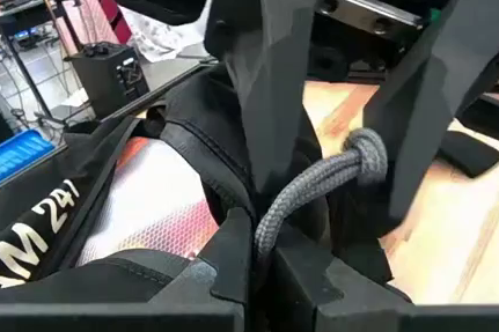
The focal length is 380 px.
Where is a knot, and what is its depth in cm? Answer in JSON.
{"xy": [364, 141], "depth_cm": 10.1}
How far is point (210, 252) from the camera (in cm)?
7.6
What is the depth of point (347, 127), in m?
0.505
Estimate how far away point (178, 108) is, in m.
0.120
